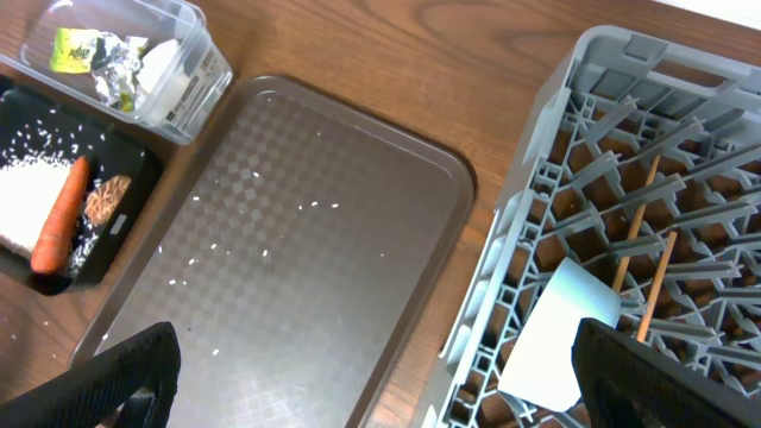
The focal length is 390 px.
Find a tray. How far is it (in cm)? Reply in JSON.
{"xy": [287, 279], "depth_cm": 40.7}
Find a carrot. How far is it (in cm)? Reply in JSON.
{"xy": [51, 250], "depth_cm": 41.1}
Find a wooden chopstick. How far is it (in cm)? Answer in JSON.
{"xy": [651, 309], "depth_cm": 35.3}
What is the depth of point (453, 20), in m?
0.455
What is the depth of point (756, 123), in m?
0.349
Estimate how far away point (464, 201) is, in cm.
40.6
